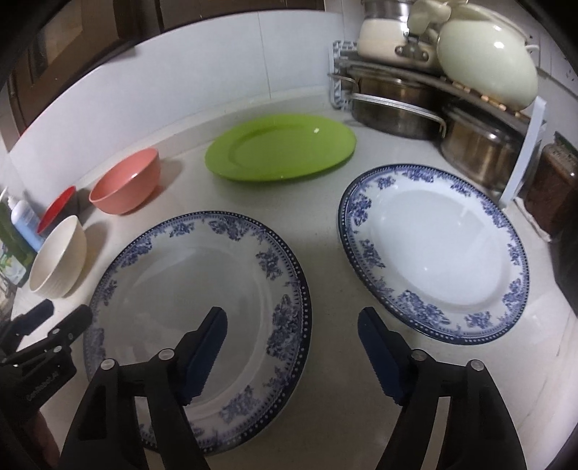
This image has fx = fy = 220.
Input: Between point (256, 238) and point (381, 145), how much farther out is the latter?
(A) 10.9 cm (B) 51.9 cm (C) 5.0 cm (D) 23.7 cm
Output: (A) 10.9 cm
Input: Point (318, 135) — depth?
(A) 15.3 cm (B) 10.9 cm (C) 21.5 cm (D) 30.2 cm
Output: (D) 30.2 cm
Input: For point (415, 175) and point (203, 127), which is farther from the camera?
(A) point (203, 127) (B) point (415, 175)
Output: (A) point (203, 127)
